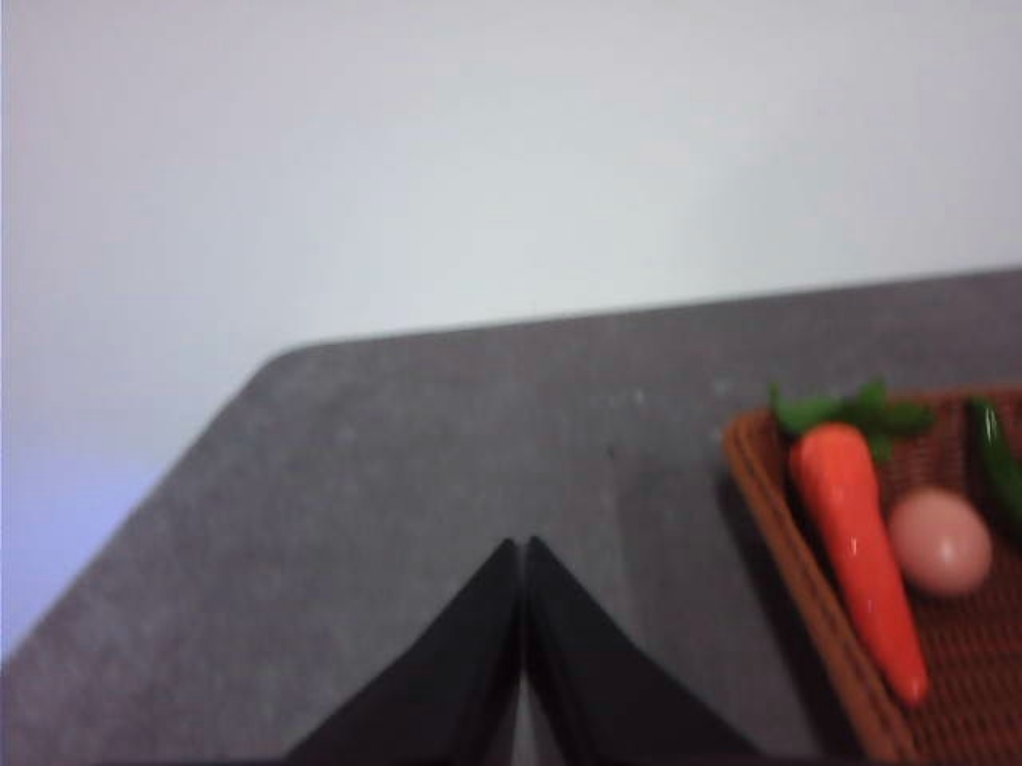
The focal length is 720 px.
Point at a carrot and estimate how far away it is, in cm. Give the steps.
Position in the image: (832, 463)
Edges: (819, 427), (912, 705)
Size in the image = √((912 − 819)² + (705 − 427)²) = 293 px
Physical size ≈ 13.9 cm
Depth = focal length × physical size / size in the image = 720 × 13.9 / 293 = 34.2 cm
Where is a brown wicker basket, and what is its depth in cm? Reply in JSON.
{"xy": [966, 722], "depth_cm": 28.6}
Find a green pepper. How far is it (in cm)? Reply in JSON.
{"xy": [995, 438], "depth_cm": 38.8}
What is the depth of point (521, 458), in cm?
53.3
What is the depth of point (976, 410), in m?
0.398
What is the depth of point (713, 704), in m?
0.326
